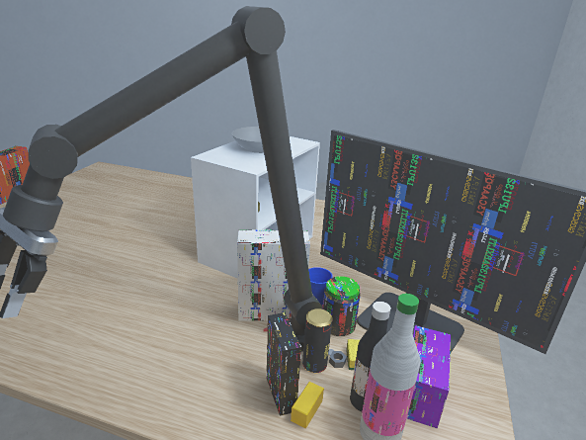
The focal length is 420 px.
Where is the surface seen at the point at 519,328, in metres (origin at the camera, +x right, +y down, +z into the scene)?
(0.457, 0.220, 0.859)

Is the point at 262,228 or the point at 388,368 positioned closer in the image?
the point at 388,368

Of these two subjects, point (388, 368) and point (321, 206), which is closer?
point (388, 368)

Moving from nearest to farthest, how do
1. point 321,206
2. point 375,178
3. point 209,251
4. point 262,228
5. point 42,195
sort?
point 42,195 → point 375,178 → point 262,228 → point 209,251 → point 321,206

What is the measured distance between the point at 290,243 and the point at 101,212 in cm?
96.5

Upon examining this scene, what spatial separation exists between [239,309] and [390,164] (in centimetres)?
48.3

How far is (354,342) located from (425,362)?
0.179 m

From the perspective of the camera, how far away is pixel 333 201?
41.29 inches

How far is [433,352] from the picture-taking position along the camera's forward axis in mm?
819

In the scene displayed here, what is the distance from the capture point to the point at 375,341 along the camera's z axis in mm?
742

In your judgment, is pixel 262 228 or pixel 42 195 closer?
pixel 42 195

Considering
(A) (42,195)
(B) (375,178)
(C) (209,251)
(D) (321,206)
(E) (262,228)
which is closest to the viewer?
(A) (42,195)

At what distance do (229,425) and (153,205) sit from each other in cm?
99.2

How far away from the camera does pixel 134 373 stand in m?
0.866

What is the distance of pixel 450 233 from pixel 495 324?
213 mm

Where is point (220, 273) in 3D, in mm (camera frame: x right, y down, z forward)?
(-205, 151, 1197)

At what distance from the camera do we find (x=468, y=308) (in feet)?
2.998

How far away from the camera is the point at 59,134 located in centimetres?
60.3

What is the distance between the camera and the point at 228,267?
1.180m

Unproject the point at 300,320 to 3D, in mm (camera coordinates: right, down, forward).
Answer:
(17, 215, 900)

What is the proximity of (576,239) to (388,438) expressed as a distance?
0.473m

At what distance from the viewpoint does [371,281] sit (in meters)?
1.198

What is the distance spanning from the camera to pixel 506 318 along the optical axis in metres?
0.869
